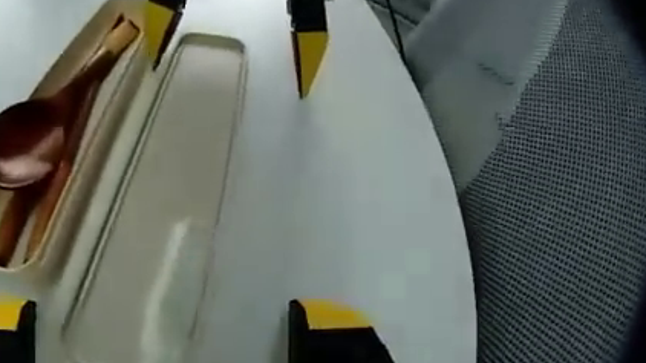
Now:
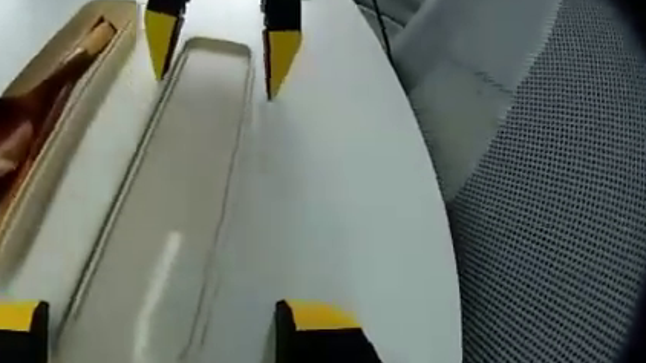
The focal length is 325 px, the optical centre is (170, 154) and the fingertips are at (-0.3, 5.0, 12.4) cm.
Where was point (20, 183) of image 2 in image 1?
[59, 188]
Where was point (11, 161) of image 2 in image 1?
[48, 164]
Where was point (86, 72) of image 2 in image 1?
[111, 72]
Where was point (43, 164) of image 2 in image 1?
[81, 169]
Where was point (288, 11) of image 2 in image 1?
[313, 13]
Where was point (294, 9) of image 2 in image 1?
[319, 11]
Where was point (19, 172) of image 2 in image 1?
[54, 176]
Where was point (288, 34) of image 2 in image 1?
[315, 35]
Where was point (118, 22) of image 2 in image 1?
[139, 21]
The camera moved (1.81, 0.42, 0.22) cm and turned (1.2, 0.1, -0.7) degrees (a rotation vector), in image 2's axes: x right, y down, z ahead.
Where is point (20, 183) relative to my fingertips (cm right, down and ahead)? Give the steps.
In image 1: (59, 188)
Lens distortion: too large to triangulate
Depth by eye ≈ 14.8 cm
Right of the camera ≈ -7.4 cm
Down from the camera ≈ 1.4 cm
From the fingertips = (right, down, depth) - fingertips = (-7.4, 1.4, 14.8) - (-0.3, 5.0, 12.4) = (-7.1, -3.6, 2.4) cm
Would the fingertips close on that exact spot? no
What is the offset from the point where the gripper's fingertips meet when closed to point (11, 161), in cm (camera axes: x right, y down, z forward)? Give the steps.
In image 1: (48, 164)
Lens distortion: too large to triangulate
Depth by eye ≈ 14.5 cm
Right of the camera ≈ -7.8 cm
Down from the camera ≈ 0.3 cm
From the fingertips = (right, down, depth) - fingertips = (-7.8, 0.3, 14.5) - (-0.3, 5.0, 12.4) = (-7.5, -4.7, 2.1) cm
Would the fingertips close on that exact spot? no
